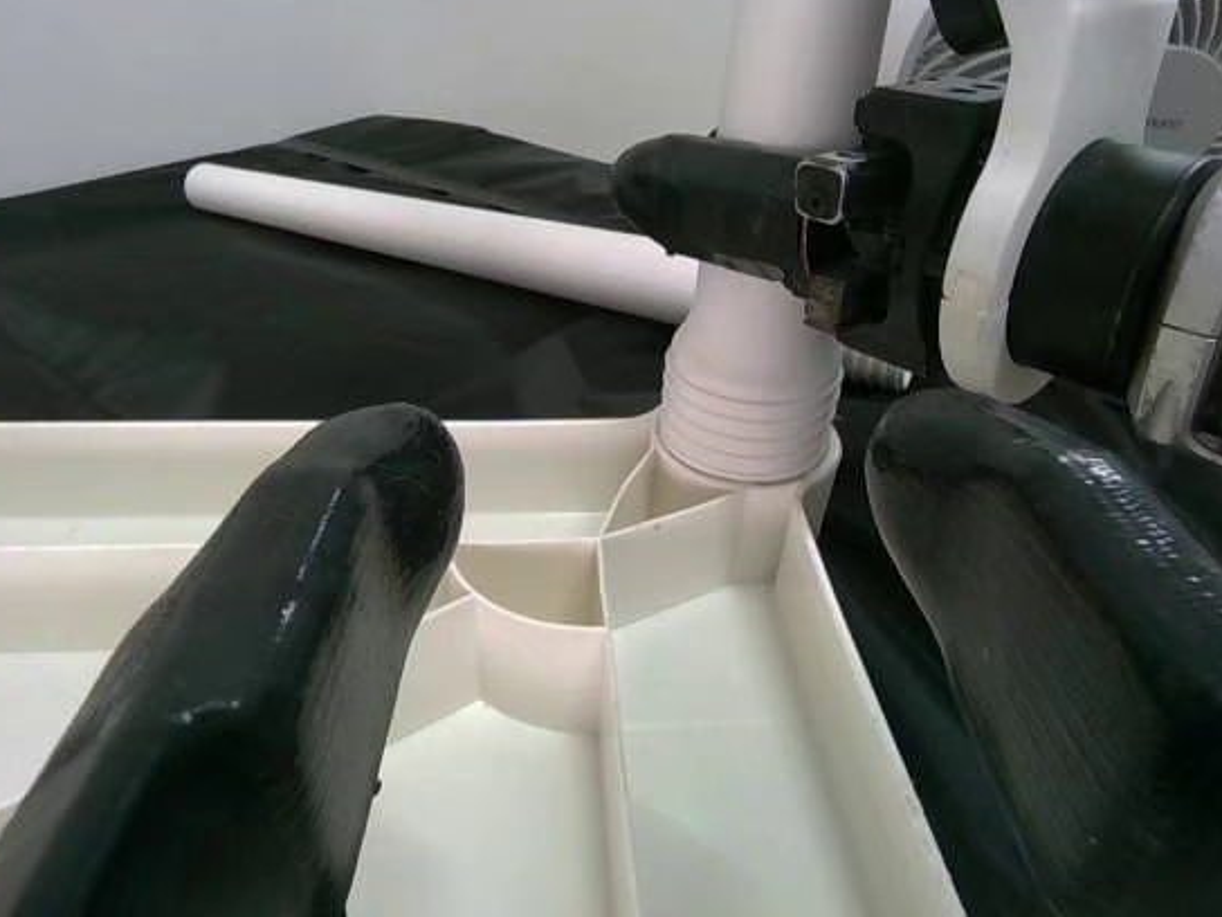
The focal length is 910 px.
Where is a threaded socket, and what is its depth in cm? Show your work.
Pixel: (751, 412)
Endpoints: (666, 368), (837, 391)
Span in pixels = √((837 - 666)² + (391 - 368)²) = 173 px
Physical span ≈ 4.4 cm
Depth = focal length · physical span / span in pixels = 910 · 4.4 / 173 = 23.1 cm
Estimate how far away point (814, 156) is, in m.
0.17
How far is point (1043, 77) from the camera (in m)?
0.14
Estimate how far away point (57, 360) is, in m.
0.36
